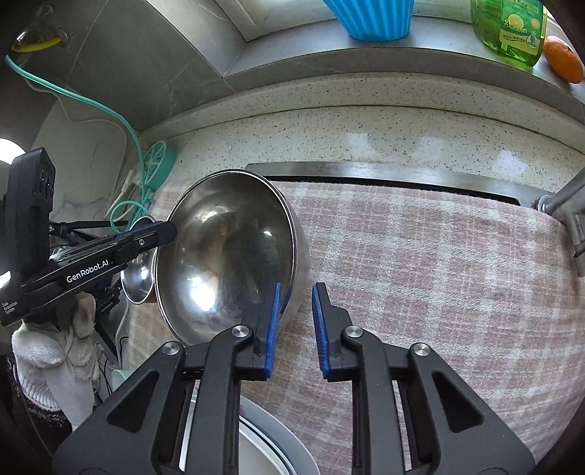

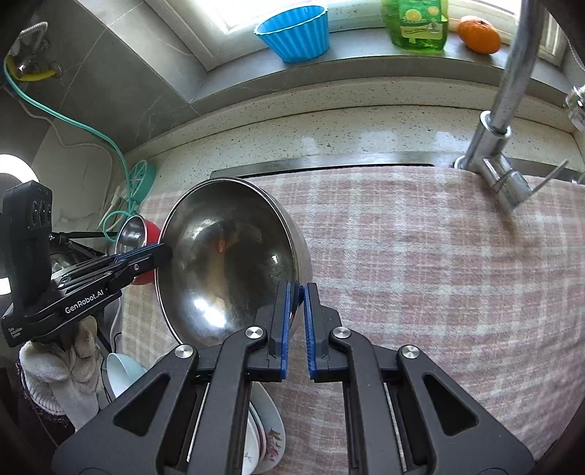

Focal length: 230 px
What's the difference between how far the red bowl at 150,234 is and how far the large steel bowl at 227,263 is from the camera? 0.090 metres.
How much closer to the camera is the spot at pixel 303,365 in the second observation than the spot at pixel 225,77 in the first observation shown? 0.067 metres.
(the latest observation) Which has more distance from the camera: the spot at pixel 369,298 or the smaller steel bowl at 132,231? The smaller steel bowl at 132,231.
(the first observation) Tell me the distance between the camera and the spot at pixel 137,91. 0.293 metres.
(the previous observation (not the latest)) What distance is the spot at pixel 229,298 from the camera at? 0.183 metres.
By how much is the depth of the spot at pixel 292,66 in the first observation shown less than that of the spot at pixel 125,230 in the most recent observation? 0.070 metres.
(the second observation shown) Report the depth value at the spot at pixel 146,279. 0.274 metres.
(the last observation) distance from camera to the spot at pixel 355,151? 0.288 metres.
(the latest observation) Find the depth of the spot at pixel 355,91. 0.277 metres.
